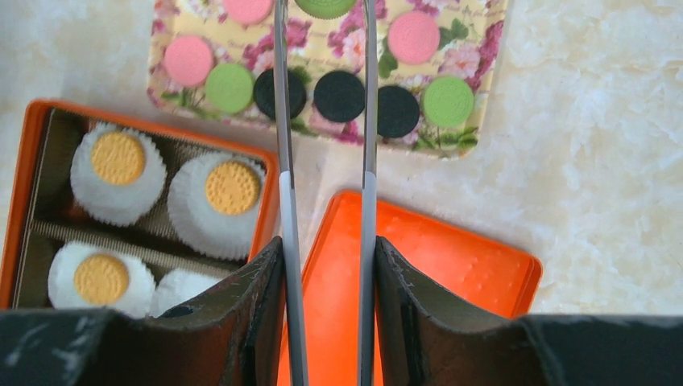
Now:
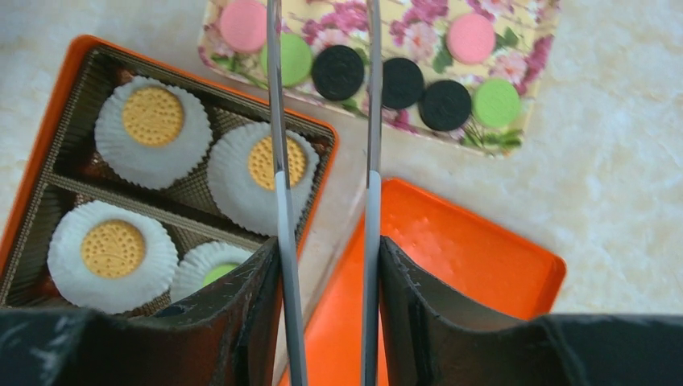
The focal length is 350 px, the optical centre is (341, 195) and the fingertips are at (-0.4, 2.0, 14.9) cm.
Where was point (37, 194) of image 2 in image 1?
[24, 240]
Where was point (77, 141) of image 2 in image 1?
[55, 189]
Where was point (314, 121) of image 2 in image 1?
[250, 149]
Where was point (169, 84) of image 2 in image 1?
[125, 127]
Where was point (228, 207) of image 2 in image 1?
[190, 234]
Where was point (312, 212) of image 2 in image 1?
[260, 234]
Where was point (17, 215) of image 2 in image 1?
[9, 262]
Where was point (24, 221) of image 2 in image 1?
[18, 264]
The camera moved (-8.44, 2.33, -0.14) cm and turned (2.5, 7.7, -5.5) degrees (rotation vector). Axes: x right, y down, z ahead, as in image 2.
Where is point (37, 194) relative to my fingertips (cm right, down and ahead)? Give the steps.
Same point in image 1: (24, 240)
Lens distortion: small
Corrected for the turn = (24, 240) rotated by (-2.5, -7.7, 5.5) degrees = (-81, 226)
Parallax in x = -81 − 37 = -118 px
Pixels from centre = -81 − 341 = -422 px
Depth = (focal length × move right − pixels from centre × move ahead) / parallax = (350 × (-8.44) − (-422) × (-0.14)) / (-118) = (-2954 − 59.08) / (-118) = -3013.08 / (-118) = 25.5 cm
Right of the camera ≈ -22.6 cm
Down from the camera ≈ -0.1 cm
From the fingertips = (right, down, depth) − fingertips = (-22.6, -0.1, 25.5) − (-0.4, 2.0, 14.9) = (-22.2, -2.1, 10.6) cm
Between the fingers? no
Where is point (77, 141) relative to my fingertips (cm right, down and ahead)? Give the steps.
Same point in image 1: (55, 189)
Lens distortion: small
Corrected for the turn = (55, 189) rotated by (-2.5, -7.7, 5.5) degrees = (-32, 171)
Parallax in x = -32 − 77 = -109 px
Pixels from centre = -32 − 341 = -373 px
Depth = (focal length × move right − pixels from centre × move ahead) / parallax = (350 × (-8.44) − (-373) × (-0.14)) / (-109) = (-2954 − 52.22) / (-109) = -3006.22 / (-109) = 27.6 cm
Right of the camera ≈ -21.2 cm
Down from the camera ≈ -4.3 cm
From the fingertips = (right, down, depth) − fingertips = (-21.2, -4.3, 27.6) − (-0.4, 2.0, 14.9) = (-20.8, -6.3, 12.7) cm
Between the fingers? no
